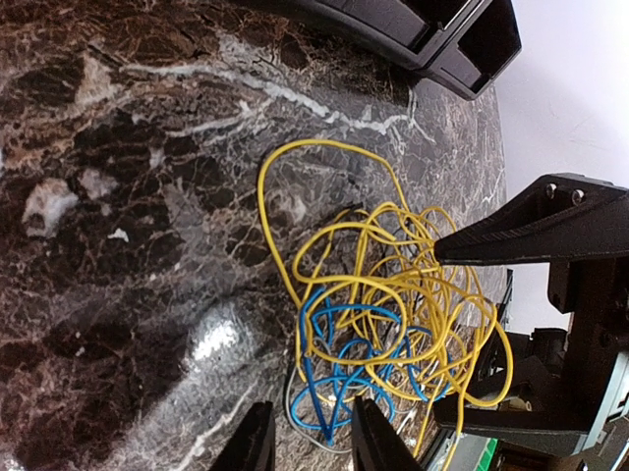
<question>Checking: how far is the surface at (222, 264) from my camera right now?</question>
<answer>11.3 centimetres.</answer>
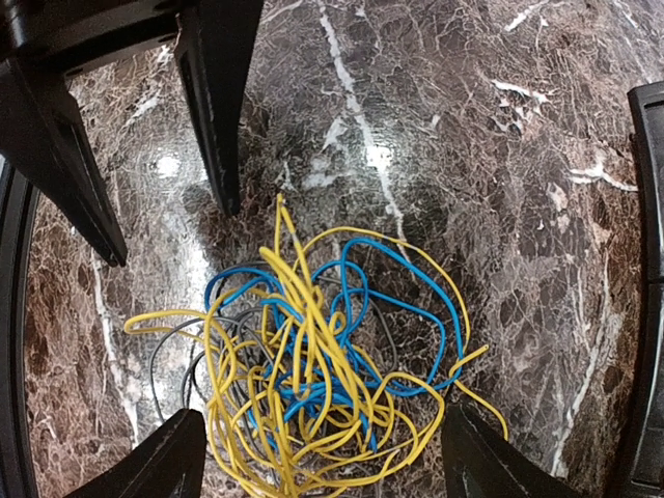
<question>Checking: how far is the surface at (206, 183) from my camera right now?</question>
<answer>18.2 centimetres.</answer>
